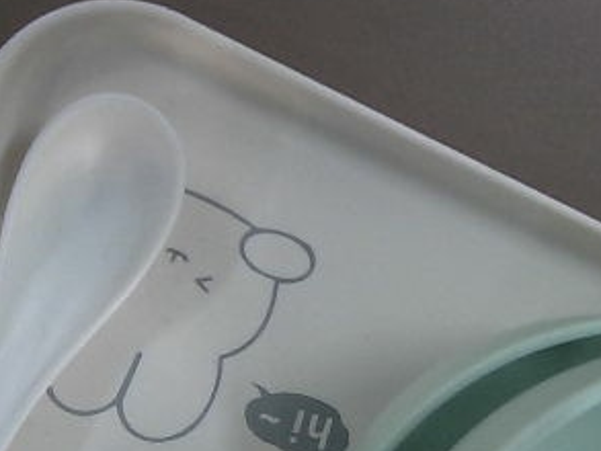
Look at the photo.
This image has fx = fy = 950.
Check whether the distance from the camera to the spot at 210,277 is below 50 centimeters. Format: JSON
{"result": true}
Length of the straight line joining the spot at 351,218 and the spot at 126,107 (cm)? Format: JSON
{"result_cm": 6}
Say whether the spot at 409,415 is located less than 30 centimeters from the camera that shot this. Format: JSON
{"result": true}
The spot at 401,218 and the spot at 126,107: which of them is farther from the lens? Format: JSON
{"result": "spot at 401,218"}
Are the camera and the spot at 269,154 separated by more than 10 centimeters? Format: JSON
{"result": true}
